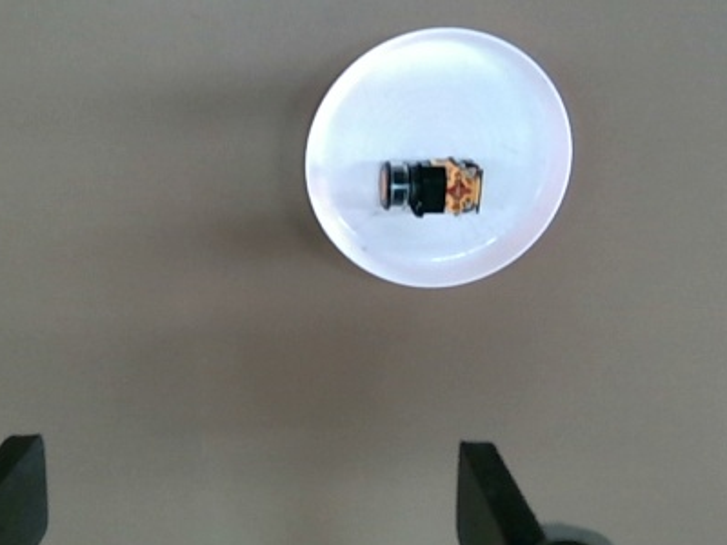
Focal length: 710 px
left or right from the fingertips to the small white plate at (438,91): Right
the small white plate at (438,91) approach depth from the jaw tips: 33.7 centimetres
